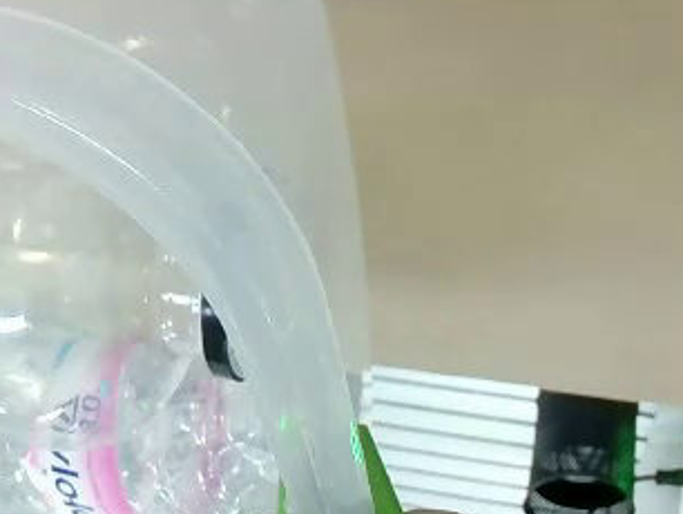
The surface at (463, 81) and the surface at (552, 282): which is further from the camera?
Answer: the surface at (552, 282)
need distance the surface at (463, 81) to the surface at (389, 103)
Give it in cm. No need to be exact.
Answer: 3 cm
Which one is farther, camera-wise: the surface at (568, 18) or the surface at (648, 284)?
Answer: the surface at (648, 284)
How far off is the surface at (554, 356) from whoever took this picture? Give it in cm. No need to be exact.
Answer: 38 cm
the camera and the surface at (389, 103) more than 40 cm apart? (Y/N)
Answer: N
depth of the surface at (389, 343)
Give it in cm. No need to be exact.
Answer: 40 cm
